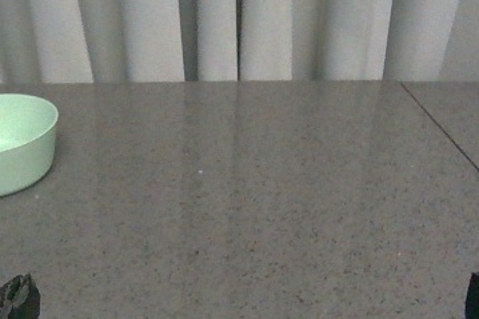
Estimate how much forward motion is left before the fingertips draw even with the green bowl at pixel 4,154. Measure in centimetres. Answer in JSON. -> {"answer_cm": 26.5}
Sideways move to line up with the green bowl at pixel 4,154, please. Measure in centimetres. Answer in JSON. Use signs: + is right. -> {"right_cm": -14.8}
